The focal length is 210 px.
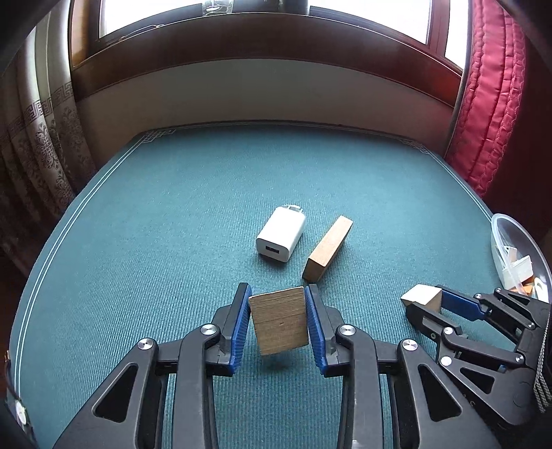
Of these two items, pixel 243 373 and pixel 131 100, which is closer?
pixel 243 373

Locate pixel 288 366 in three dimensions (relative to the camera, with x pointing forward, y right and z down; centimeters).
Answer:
(12.0, 0.8, 8.7)

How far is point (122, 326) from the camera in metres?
0.12

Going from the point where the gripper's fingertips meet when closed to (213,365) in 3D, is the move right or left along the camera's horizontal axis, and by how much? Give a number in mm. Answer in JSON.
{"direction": "left", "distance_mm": 23}

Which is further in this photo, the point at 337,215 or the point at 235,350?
the point at 337,215

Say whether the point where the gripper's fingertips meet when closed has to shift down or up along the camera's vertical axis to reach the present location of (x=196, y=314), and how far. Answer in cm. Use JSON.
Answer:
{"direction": "down", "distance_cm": 2.5}

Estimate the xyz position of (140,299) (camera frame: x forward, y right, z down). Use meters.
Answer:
(0.143, -0.112, 0.054)

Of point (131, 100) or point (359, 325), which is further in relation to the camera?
point (131, 100)

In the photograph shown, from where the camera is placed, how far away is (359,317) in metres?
0.14

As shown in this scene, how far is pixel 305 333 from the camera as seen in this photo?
0.11 m

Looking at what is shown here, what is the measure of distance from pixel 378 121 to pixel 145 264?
1.848ft

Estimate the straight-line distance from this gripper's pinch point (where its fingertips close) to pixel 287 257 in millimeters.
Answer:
44

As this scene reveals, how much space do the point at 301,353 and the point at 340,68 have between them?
50.8 centimetres

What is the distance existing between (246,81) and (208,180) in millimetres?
282

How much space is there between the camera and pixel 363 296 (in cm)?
15.7

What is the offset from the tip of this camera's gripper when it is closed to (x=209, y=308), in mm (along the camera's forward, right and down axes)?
(15, -49, 21)

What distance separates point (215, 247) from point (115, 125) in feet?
1.72

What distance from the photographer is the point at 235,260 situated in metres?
0.18

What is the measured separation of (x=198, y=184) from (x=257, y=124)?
247 millimetres

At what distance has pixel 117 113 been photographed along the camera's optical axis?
1.200 ft

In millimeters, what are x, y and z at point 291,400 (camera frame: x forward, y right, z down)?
(103, 9, 105)

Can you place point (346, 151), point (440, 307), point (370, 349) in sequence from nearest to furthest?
point (370, 349), point (440, 307), point (346, 151)

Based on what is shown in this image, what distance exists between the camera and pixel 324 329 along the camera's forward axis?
0.261ft

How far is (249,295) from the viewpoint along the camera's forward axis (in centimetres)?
11.5

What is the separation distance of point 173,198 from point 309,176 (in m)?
0.18

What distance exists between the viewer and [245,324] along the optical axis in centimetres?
9.7

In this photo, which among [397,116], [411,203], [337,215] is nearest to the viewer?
[337,215]
